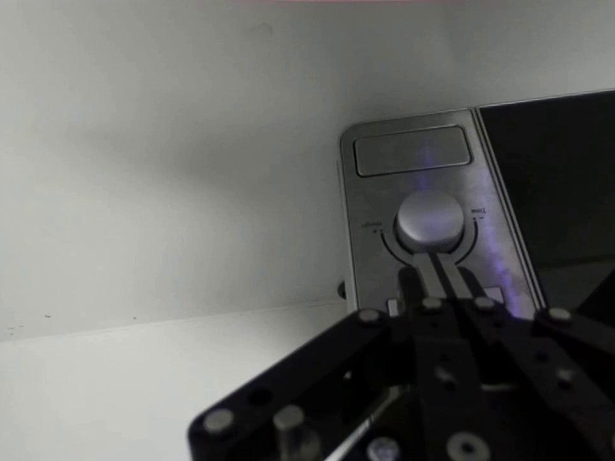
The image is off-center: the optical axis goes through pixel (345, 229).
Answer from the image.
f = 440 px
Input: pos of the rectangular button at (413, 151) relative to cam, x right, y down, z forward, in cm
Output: [3.6, -4.2, 23.2]
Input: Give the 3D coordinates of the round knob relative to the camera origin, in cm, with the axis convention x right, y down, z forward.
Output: [3.9, -0.8, 19.8]
